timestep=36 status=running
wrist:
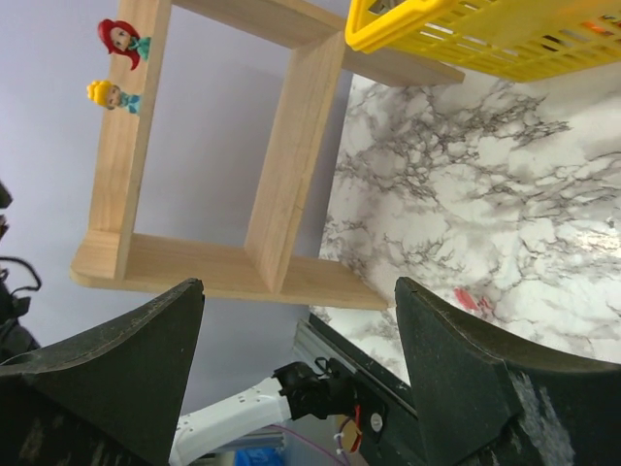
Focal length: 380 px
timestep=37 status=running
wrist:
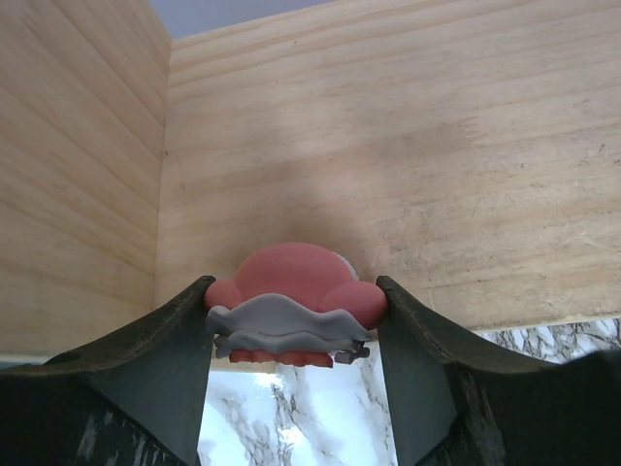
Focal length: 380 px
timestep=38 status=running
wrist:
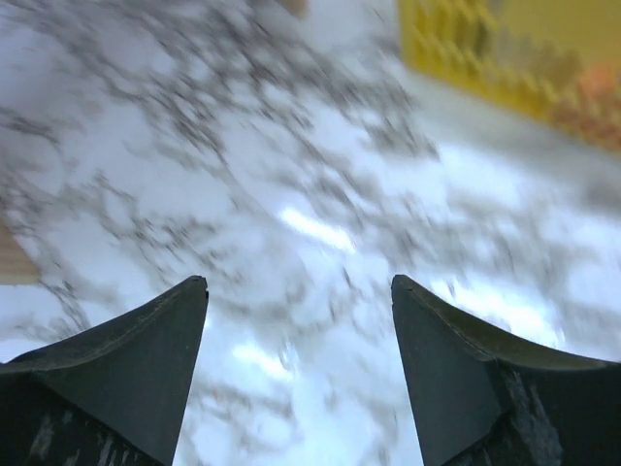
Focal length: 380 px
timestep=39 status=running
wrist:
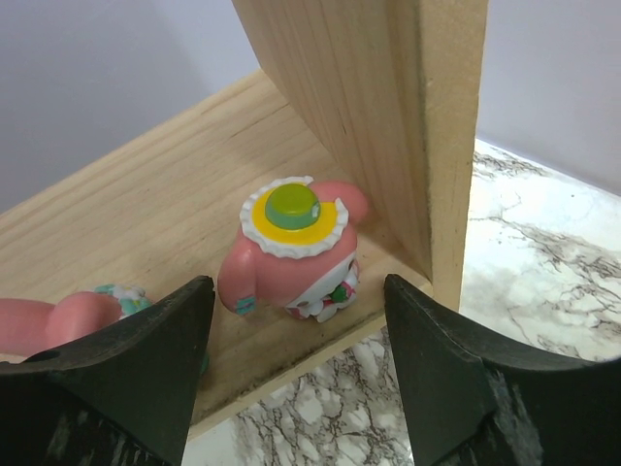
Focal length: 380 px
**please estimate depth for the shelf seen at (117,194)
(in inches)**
9.3

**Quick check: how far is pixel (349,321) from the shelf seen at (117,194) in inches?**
6.8

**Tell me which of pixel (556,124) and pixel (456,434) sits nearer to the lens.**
pixel (456,434)

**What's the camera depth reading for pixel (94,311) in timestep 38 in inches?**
14.7

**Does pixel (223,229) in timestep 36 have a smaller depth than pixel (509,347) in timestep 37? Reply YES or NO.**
NO

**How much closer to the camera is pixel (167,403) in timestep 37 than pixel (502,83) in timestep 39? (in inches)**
11.5

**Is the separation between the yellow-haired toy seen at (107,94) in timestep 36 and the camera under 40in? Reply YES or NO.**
YES

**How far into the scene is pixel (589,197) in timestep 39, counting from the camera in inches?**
14.7

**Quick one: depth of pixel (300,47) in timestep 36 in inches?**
24.3

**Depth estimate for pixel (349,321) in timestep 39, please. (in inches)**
6.0

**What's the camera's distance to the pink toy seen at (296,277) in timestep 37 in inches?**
4.5

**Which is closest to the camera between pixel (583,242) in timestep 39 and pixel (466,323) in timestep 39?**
pixel (466,323) in timestep 39

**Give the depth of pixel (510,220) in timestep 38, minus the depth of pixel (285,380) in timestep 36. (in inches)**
-12.5

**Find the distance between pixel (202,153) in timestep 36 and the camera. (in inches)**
32.0

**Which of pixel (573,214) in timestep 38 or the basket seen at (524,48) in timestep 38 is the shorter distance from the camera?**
basket seen at (524,48) in timestep 38

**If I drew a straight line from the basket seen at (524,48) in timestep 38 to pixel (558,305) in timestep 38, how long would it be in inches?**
7.9

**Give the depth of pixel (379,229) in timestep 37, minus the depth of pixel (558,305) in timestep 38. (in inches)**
-5.3

